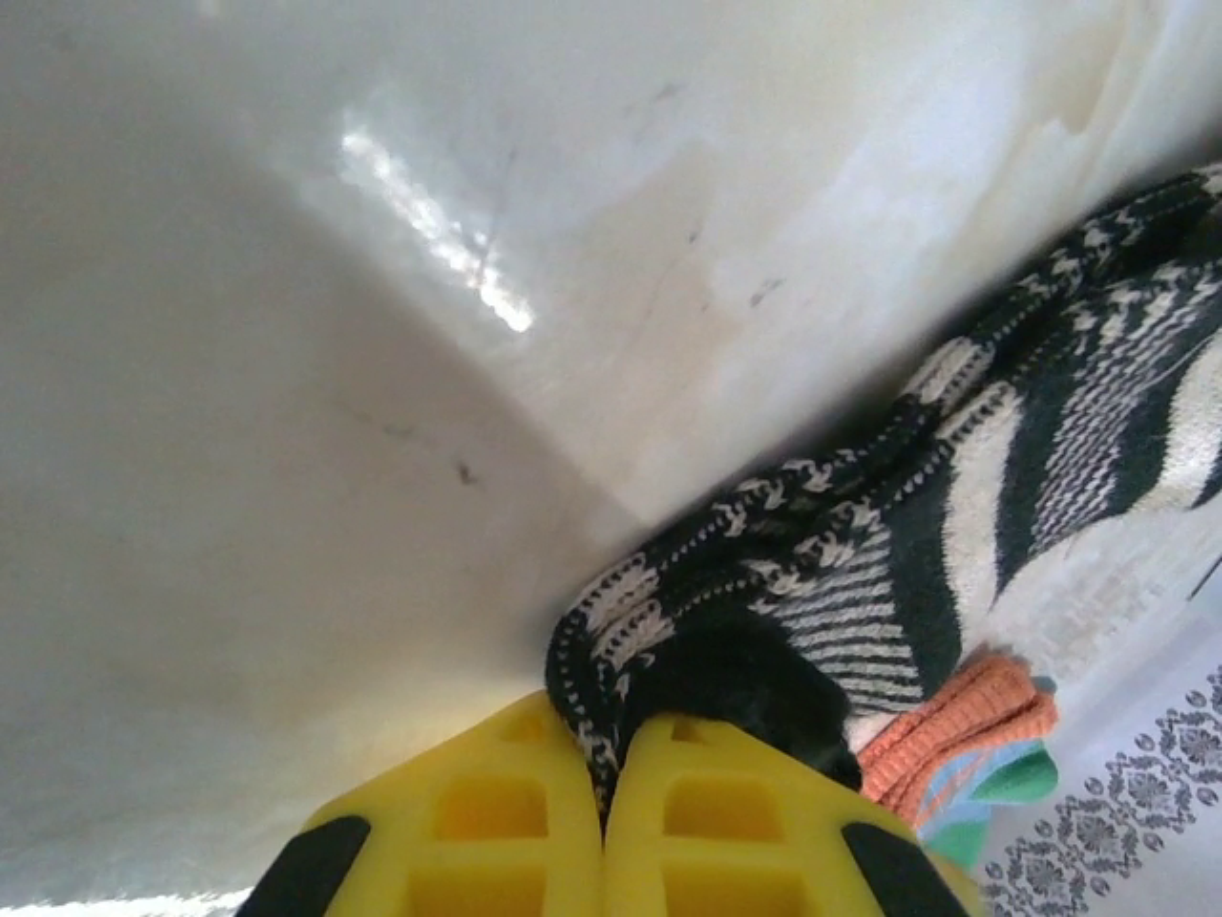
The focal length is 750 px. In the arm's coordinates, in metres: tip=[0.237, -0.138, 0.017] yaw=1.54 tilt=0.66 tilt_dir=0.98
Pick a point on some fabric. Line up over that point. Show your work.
Fabric: at (1058, 419)
Spot straight below the gripper: (575, 696)
Offset right in the picture ~ 0.062 m
Offset up in the picture ~ 0.029 m
Picture right, in the arm's axes = (cos(yaw), sin(yaw)) = (cos(1.54), sin(1.54)) = (0.031, 1.000)
Picture up, in the arm's axes = (-sin(yaw), cos(yaw)) = (-1.000, 0.031)
Move = offset right * picture right + offset up * picture up = 0.062 * (0.031, 1.000) + 0.029 * (-1.000, 0.031) = (-0.027, 0.063) m
Goal = tip + move = (0.237, -0.138) + (-0.027, 0.063) = (0.210, -0.075) m
Length of the move = sqrt((-0.027)**2 + 0.063**2) = 0.069 m
Already lined up (within 0.02 m)? 0.069 >= 0.02, so no
